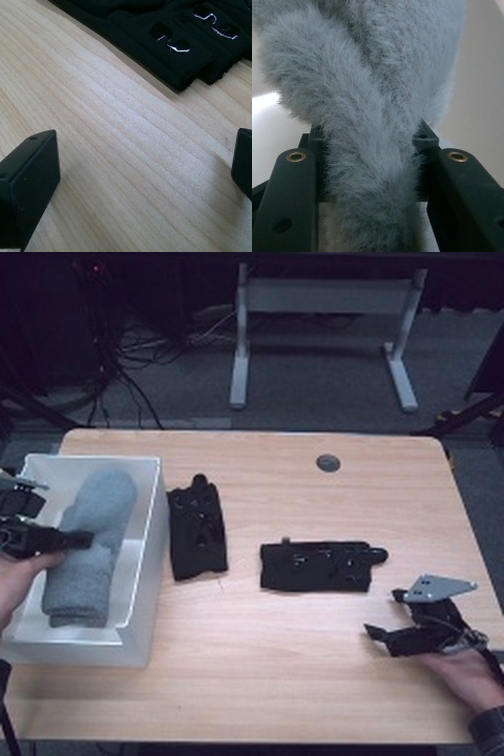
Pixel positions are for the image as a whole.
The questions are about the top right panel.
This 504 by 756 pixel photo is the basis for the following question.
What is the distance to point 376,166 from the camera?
7.8 centimetres

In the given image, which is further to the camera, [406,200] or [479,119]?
[479,119]

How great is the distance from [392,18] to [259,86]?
161mm

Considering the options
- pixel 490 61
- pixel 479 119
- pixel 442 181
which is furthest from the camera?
pixel 490 61

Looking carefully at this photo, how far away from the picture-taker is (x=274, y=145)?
0.623 ft

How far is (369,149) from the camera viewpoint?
78mm

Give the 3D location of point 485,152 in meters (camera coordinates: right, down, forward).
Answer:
(0.134, 0.034, 0.305)

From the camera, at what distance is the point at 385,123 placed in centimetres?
8.2

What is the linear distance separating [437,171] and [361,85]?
0.04 m

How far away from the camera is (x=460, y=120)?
0.30 meters

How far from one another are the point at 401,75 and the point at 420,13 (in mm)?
24

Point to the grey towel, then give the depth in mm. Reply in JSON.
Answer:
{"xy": [368, 130], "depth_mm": 79}

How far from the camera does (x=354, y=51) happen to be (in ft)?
0.28

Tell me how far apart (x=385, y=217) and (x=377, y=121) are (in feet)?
0.11

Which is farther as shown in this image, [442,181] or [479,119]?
[479,119]

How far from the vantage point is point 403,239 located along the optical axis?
0.249ft

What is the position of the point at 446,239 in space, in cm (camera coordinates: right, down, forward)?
(2.0, 3.3, 6.9)

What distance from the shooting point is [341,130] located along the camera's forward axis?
8.0 centimetres
